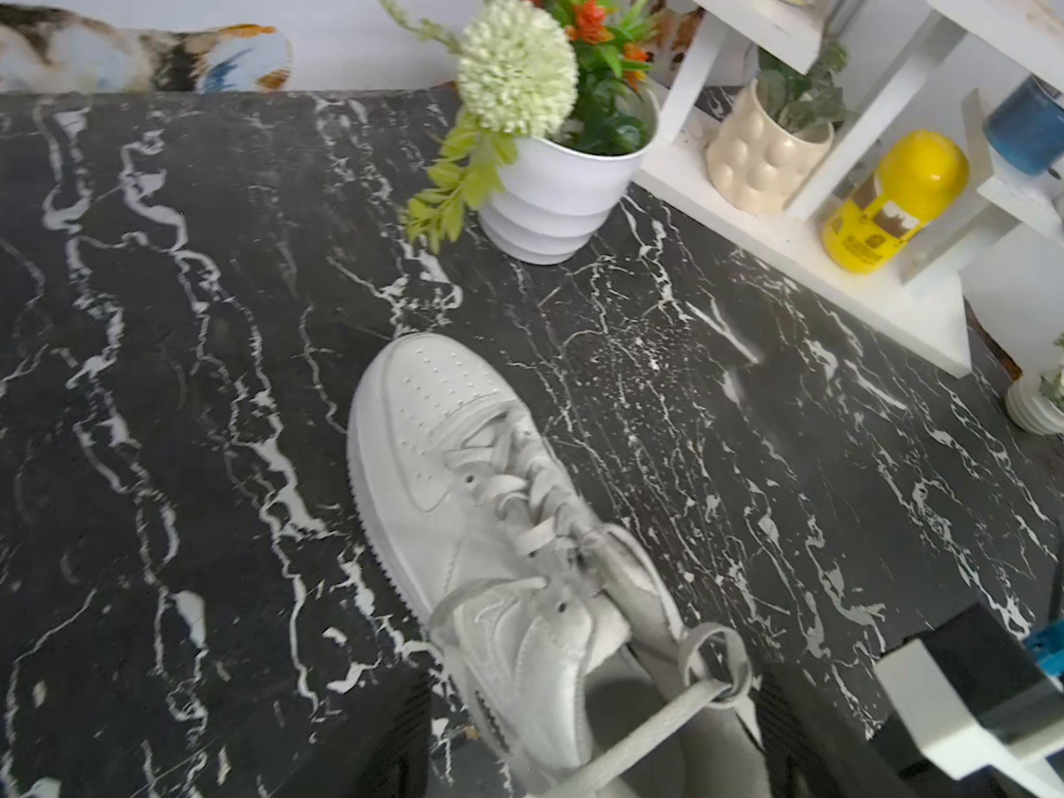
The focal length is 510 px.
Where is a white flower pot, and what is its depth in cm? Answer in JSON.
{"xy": [761, 162], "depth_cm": 46.8}
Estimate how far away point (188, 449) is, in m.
0.27
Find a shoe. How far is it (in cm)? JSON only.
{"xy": [535, 595], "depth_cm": 19.9}
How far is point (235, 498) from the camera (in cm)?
26.5
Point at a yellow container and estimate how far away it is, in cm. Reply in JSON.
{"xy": [917, 181], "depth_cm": 44.5}
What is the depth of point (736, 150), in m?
0.48
